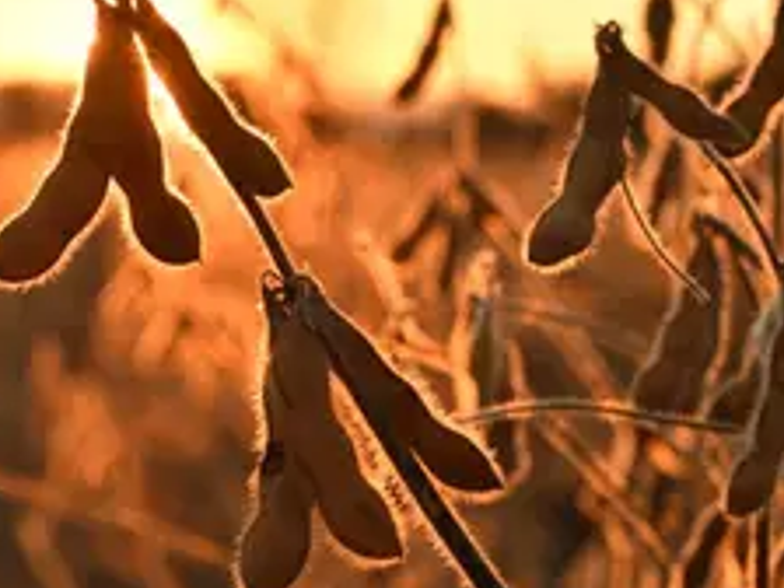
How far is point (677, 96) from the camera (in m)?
0.760
